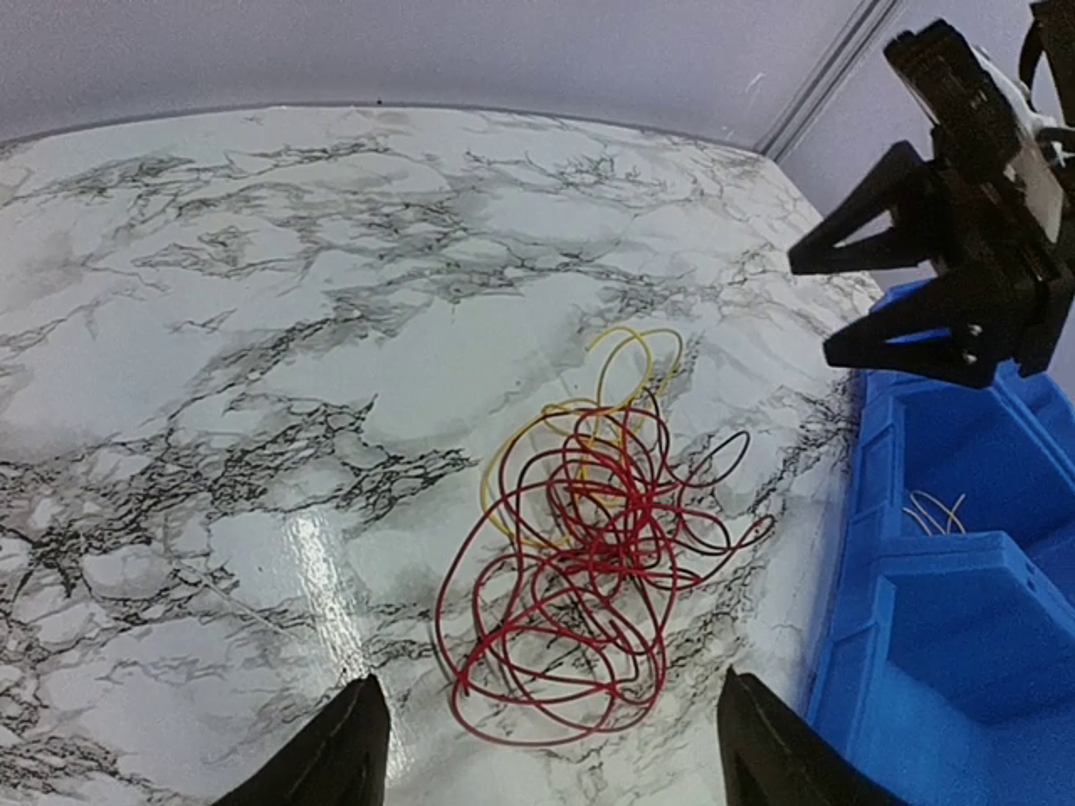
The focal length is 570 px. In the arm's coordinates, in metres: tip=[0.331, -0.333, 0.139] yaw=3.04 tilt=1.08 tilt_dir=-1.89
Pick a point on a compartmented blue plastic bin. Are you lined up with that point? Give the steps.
Compartmented blue plastic bin: pixel (946, 684)
Going straight down, the gripper lands at: (427, 731)
Offset right in the picture ≈ 0.317 m
Offset up in the picture ≈ 0.003 m
Picture right, in the arm's axes = (cos(yaw), sin(yaw)) = (cos(3.04), sin(3.04)) = (-0.995, 0.101)
Picture up, in the arm's axes = (-sin(yaw), cos(yaw)) = (-0.101, -0.995)
Move = offset right × picture right + offset up × picture up = 0.317 × (-0.995, 0.101) + 0.003 × (-0.101, -0.995) = (-0.316, 0.029) m
Target = tip + move = (0.331, -0.333) + (-0.316, 0.029) = (0.015, -0.304) m
Length of the move = √((-0.316)² + 0.029²) = 0.317 m
Lined up (within 0.02 m)? 0.317 ≥ 0.02, so no
